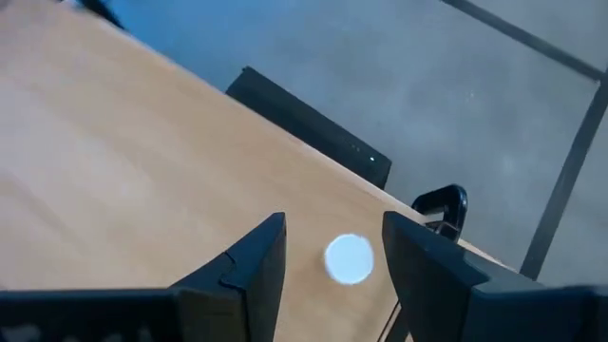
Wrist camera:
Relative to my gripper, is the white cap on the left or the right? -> For the white cap, it's right.
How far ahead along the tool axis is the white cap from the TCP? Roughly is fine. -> That'd be 5 centimeters.
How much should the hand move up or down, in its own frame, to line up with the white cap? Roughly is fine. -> That's 4 centimeters down, gripper frame.
